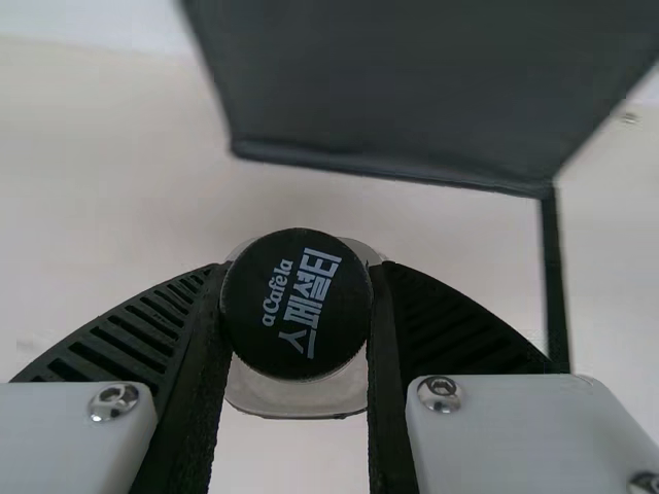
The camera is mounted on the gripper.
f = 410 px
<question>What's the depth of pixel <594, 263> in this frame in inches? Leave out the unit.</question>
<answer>13.4</answer>
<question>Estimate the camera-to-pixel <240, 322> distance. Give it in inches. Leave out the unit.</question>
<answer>3.7</answer>
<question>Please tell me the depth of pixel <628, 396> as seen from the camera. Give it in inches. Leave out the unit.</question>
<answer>11.8</answer>
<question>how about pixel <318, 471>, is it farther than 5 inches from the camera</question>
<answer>Yep.</answer>
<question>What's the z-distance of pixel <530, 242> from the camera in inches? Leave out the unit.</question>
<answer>13.7</answer>
